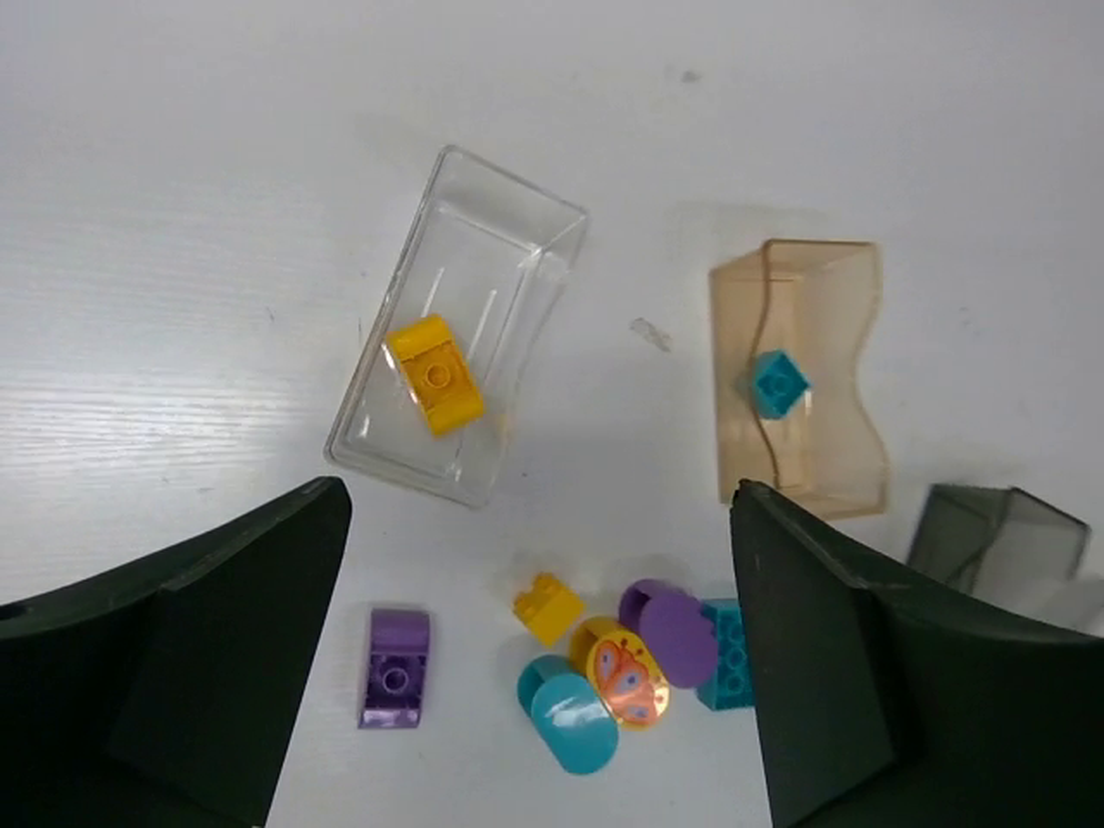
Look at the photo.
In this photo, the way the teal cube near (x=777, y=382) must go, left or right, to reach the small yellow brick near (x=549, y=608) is left.
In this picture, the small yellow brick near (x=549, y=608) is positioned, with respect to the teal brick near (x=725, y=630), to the left.
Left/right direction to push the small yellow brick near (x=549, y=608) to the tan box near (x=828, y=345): right.
